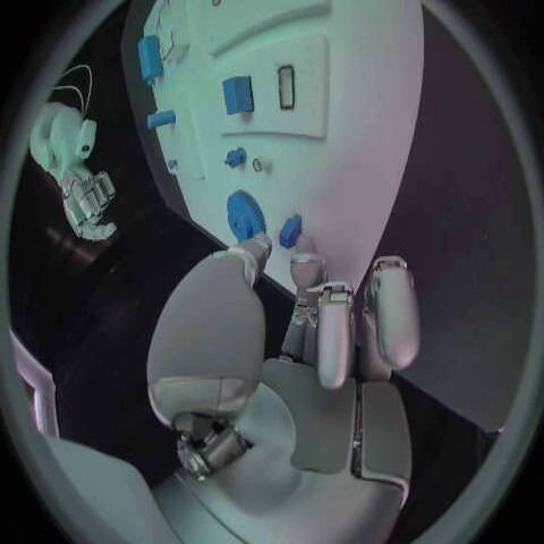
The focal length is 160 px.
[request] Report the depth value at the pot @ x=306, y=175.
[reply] I don't see a pot.
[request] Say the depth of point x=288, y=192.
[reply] 13.0 cm
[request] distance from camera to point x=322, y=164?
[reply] 9.5 cm
